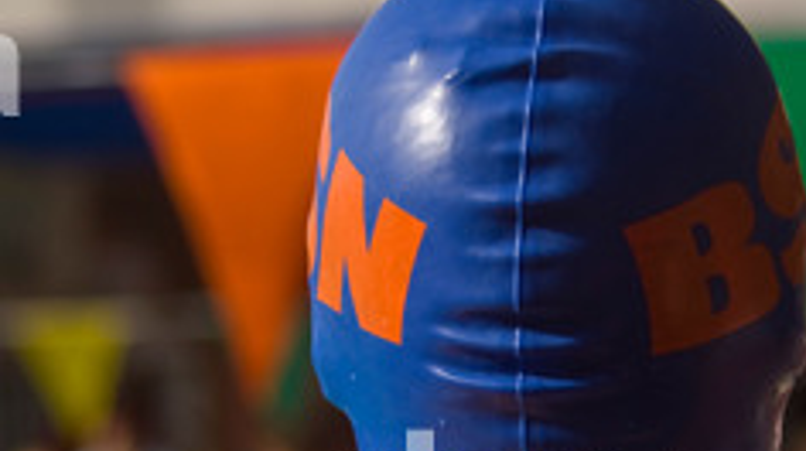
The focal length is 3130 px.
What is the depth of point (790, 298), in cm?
111.7
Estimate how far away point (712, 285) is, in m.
1.082
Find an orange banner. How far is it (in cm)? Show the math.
Position in the image: (240, 179)
Edges: (227, 49), (268, 394)
Apparent span = √((268 - 227)² + (394 - 49)²) = 347 px
Actual span ≈ 39.5 cm
Distance = focal length · actual span / apparent span = 3130 · 39.5 / 347 = 356.3 cm
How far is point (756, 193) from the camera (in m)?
1.094
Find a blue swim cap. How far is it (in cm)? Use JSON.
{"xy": [558, 227], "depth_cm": 106.2}
